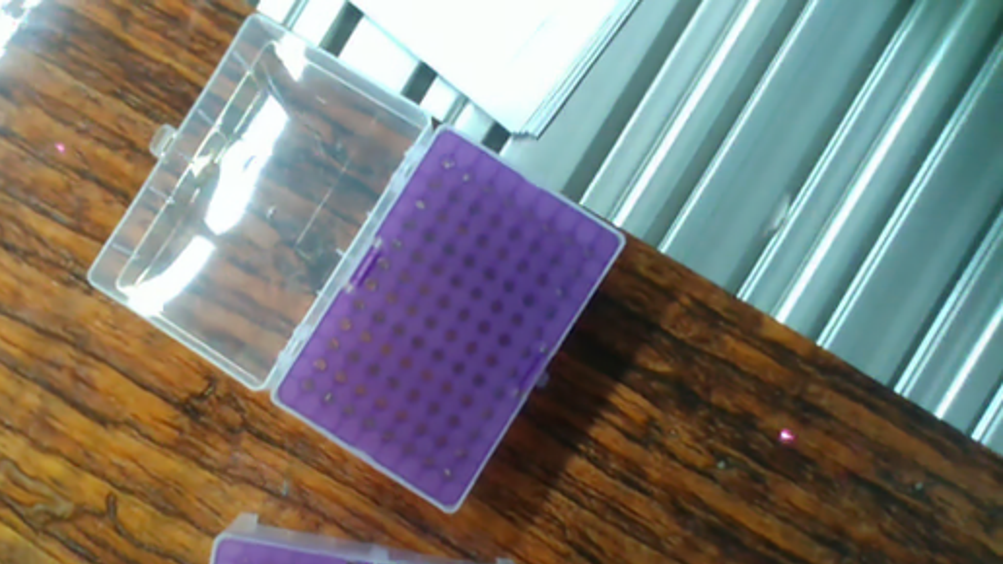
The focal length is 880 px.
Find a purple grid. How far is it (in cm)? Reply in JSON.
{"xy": [416, 368], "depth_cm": 32.7}
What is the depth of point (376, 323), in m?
0.326
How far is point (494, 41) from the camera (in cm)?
37.1
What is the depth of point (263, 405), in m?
0.371
